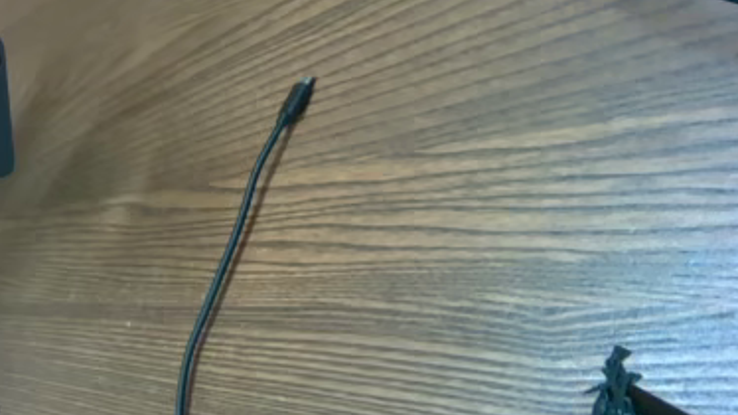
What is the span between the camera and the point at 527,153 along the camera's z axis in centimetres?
27.9

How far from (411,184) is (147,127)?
21.5 centimetres

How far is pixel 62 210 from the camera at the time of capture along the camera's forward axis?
45.5 centimetres

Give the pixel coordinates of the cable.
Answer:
[220, 279]

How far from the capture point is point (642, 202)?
252mm

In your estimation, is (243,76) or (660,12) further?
(243,76)

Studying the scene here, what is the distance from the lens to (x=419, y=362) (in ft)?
0.92

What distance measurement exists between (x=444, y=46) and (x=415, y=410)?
0.17m

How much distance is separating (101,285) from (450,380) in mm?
248

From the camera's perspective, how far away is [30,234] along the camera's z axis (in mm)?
470

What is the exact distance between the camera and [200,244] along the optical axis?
1.204 feet

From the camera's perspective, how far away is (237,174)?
14.41 inches

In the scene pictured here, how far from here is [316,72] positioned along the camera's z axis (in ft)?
1.16

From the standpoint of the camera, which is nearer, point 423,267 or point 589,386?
point 589,386

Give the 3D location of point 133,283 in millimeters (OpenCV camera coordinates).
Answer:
(-149, 48, 391)

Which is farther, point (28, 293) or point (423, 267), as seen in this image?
point (28, 293)

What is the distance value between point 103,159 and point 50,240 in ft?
0.25

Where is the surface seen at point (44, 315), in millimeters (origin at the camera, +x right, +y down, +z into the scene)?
(-231, 77, 433)
